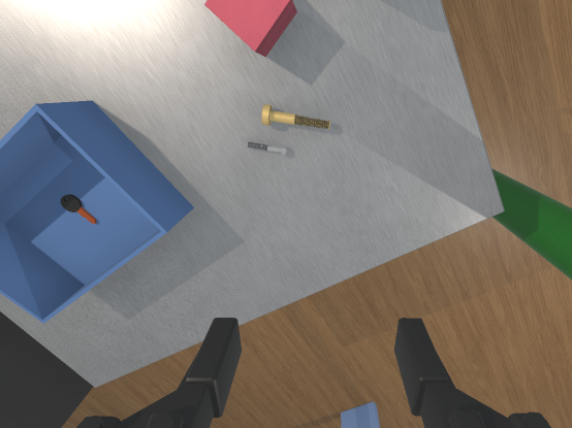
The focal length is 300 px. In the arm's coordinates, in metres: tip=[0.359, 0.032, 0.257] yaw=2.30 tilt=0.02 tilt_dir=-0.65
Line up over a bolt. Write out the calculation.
Bolt: pixel (290, 119)
Where the gripper would land: (324, 165)
Error right in the picture ≈ -0.034 m
Error up in the picture ≈ 0.046 m
Picture right, in the arm's axes = (cos(yaw), sin(yaw)) = (cos(2.30), sin(2.30)) = (-0.666, 0.746)
Picture up, in the arm's axes = (-sin(yaw), cos(yaw)) = (-0.746, -0.666)
Move = error right × picture right + error up × picture up = -0.034 × (-0.666, 0.746) + 0.046 × (-0.746, -0.666) = (-0.012, -0.056) m
New position = tip + move = (0.359, 0.032) + (-0.012, -0.056) = (0.347, -0.024) m
Length of the move = √((-0.012)² + (-0.056)²) = 0.057 m
Lined up before moving (within 0.02 m)? 0.057 ≥ 0.02, so no
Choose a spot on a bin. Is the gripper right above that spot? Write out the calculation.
Bin: pixel (63, 238)
Where the gripper would land: (324, 165)
Error right in the picture ≈ -0.304 m
Error up in the picture ≈ -0.093 m
Picture right, in the arm's axes = (cos(yaw), sin(yaw)) = (cos(2.30), sin(2.30)) = (-0.666, 0.746)
Picture up, in the arm's axes = (-sin(yaw), cos(yaw)) = (-0.746, -0.666)
Move = error right × picture right + error up × picture up = -0.304 × (-0.666, 0.746) + (-0.093) × (-0.746, -0.666) = (0.272, -0.165) m
New position = tip + move = (0.359, 0.032) + (0.272, -0.165) = (0.631, -0.133) m
Length of the move = √(0.272² + (-0.165)²) = 0.318 m
Lined up (within 0.02 m)? 0.318 ≥ 0.02, so no
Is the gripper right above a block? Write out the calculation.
Block: pixel (253, 9)
Where the gripper would land: (324, 165)
Error right in the picture ≈ -0.055 m
Error up in the picture ≈ 0.127 m
Picture right, in the arm's axes = (cos(yaw), sin(yaw)) = (cos(2.30), sin(2.30)) = (-0.666, 0.746)
Picture up, in the arm's axes = (-sin(yaw), cos(yaw)) = (-0.746, -0.666)
Move = error right × picture right + error up × picture up = -0.055 × (-0.666, 0.746) + 0.127 × (-0.746, -0.666) = (-0.058, -0.126) m
New position = tip + move = (0.359, 0.032) + (-0.058, -0.126) = (0.301, -0.094) m
Length of the move = √((-0.058)² + (-0.126)²) = 0.139 m
Lined up (within 0.02 m)? 0.139 ≥ 0.02, so no
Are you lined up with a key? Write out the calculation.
Key: pixel (75, 206)
Where the gripper would land: (324, 165)
Error right in the picture ≈ -0.273 m
Error up in the picture ≈ -0.051 m
Picture right, in the arm's axes = (cos(yaw), sin(yaw)) = (cos(2.30), sin(2.30)) = (-0.666, 0.746)
Picture up, in the arm's axes = (-sin(yaw), cos(yaw)) = (-0.746, -0.666)
Move = error right × picture right + error up × picture up = -0.273 × (-0.666, 0.746) + (-0.051) × (-0.746, -0.666) = (0.220, -0.170) m
New position = tip + move = (0.359, 0.032) + (0.220, -0.170) = (0.579, -0.138) m
Length of the move = √(0.220² + (-0.170)²) = 0.278 m
Lined up (within 0.02 m)? 0.278 ≥ 0.02, so no
